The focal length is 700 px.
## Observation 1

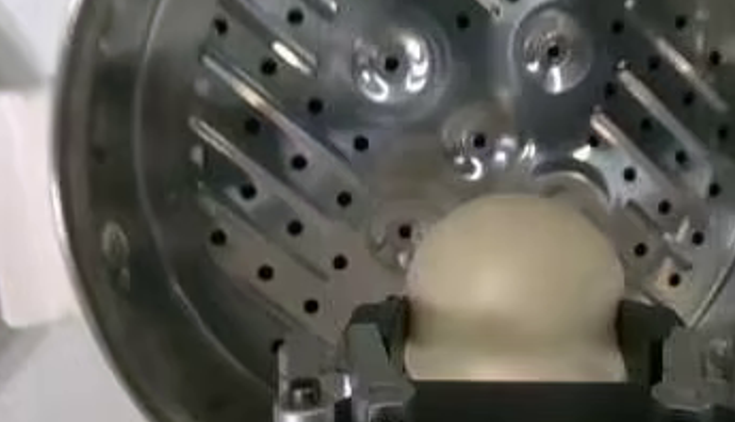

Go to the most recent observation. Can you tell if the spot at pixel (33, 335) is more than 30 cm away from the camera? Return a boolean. true
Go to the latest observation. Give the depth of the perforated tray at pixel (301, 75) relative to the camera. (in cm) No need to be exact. about 30 cm
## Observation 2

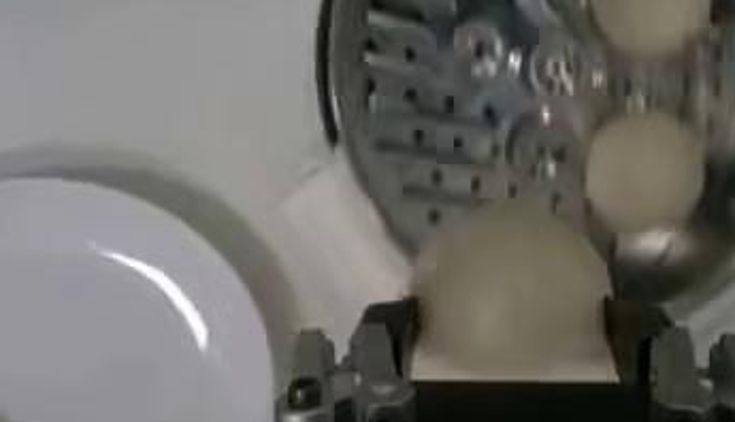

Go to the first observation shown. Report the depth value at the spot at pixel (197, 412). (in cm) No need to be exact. about 27 cm
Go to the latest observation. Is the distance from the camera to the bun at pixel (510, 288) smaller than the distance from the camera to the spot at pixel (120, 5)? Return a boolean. true
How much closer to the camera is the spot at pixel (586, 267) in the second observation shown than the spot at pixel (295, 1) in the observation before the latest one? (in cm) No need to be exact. 6 cm
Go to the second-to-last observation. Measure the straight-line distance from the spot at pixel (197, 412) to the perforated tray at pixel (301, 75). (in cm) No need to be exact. about 13 cm
